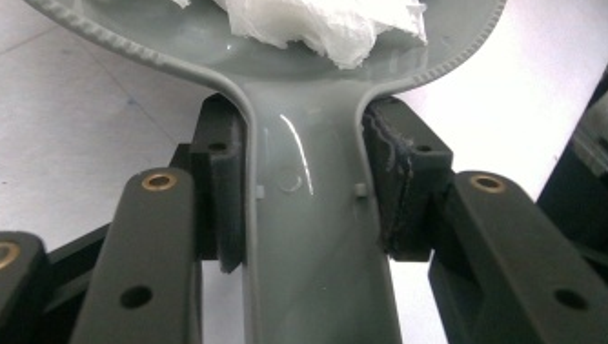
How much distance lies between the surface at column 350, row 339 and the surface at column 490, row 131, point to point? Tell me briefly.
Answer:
17.3 cm or so.
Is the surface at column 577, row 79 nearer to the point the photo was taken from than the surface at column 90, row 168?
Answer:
No.
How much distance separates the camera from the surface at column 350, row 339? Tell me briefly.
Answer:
Around 7.2 cm.
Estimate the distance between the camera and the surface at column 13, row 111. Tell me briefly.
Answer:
Approximately 12.9 cm.
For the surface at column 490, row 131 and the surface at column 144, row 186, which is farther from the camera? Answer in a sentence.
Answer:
The surface at column 490, row 131 is further away.
